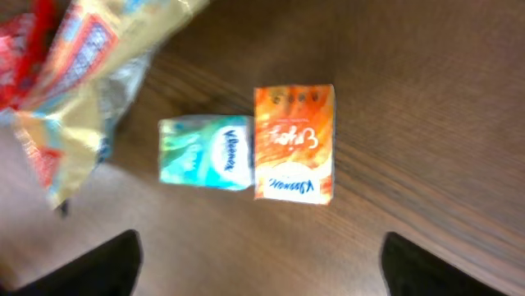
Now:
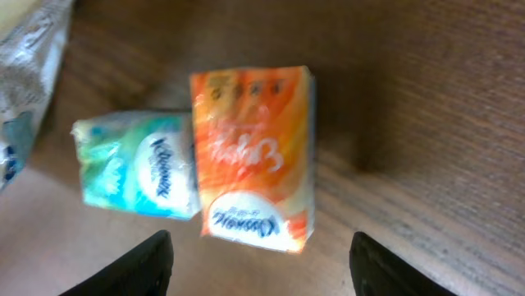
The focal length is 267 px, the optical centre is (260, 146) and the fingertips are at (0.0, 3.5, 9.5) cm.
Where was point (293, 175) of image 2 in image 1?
[324, 151]
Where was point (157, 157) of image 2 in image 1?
[227, 142]
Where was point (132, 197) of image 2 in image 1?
[204, 173]
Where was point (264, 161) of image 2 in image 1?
[306, 142]
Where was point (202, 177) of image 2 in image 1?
[260, 155]
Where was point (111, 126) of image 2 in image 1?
[189, 122]
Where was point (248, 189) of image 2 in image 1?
[294, 161]
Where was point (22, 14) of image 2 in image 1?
[141, 47]
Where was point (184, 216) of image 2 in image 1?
[241, 187]
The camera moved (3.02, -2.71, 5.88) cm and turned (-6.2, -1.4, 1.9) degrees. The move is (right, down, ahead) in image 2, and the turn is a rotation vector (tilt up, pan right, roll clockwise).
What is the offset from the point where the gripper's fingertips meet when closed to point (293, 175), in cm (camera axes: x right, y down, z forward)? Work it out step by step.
Match in image 1: (324, 151)
Lens distortion: small
Without the rotation = (324, 151) rotated by (6.2, 1.4, -1.9) degrees = (331, 120)
Parallax in y = 120 - 175 = -55 px
Pixels from centre = 120 - 146 = -26 px
Depth = (focal length * move down - pixels from centre * move ahead) / parallax = (267 * (-2.71) - (-26) * 5.88) / (-55) = (-723.57 - (-152.88)) / (-55) = -570.69 / (-55) = 10.4 cm
Right of the camera = (x - centre x) * depth / focal length = (293 - 260) * 10.4 / 267 = 1.3 cm
Down from the camera = (y - centre y) * depth / focal length = (175 - 146) * 10.4 / 267 = 1.1 cm
Offset = (right, down, depth) - fingertips = (1.3, 1.1, 10.4) - (0.0, 3.5, 9.5) = (1.3, -2.4, 0.9) cm
Is that point where the fingertips would close? no
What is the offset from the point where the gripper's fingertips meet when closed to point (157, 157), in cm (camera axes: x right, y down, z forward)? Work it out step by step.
Match in image 1: (227, 142)
Lens distortion: small
Without the rotation = (227, 142) rotated by (6.2, 1.4, -1.9) degrees = (233, 114)
Parallax in x = 233 - 157 = 76 px
Pixels from centre = 233 - 260 = -27 px
Depth = (focal length * move right - pixels from centre * move ahead) / parallax = (267 * 3.02 - (-27) * 5.88) / 76 = (806.34 - (-158.76)) / 76 = 965.1 / 76 = 12.7 cm
Right of the camera = (x - centre x) * depth / focal length = (157 - 260) * 12.7 / 267 = -4.9 cm
Down from the camera = (y - centre y) * depth / focal length = (157 - 146) * 12.7 / 267 = 0.5 cm
Offset = (right, down, depth) - fingertips = (-4.9, 0.5, 12.7) - (0.0, 3.5, 9.5) = (-4.9, -3.0, 3.2) cm
Is that point where the fingertips would close? no
